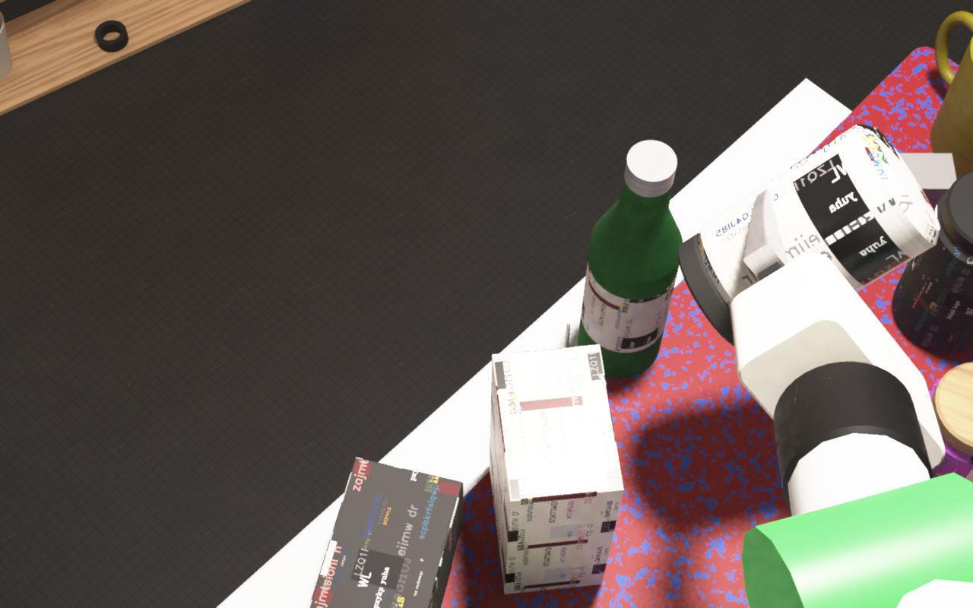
The real-world distance between the bottle @ [633, 265] and the jar @ [822, 214] is approximately 0.159 m.
Of the jar @ [822, 214] and the bottle @ [633, 265], nearest the camera position is the jar.
When the point at [619, 444] and the box @ [553, 467] are compared by distance to the camera, the closer is the box @ [553, 467].
Seen from the camera, the point at [483, 28] lies at a depth of 2.414 m.
The distance between the lens and the point at [162, 315] is 2.154 m.
The point at [272, 583] has a depth from the camera of 1.015 m.
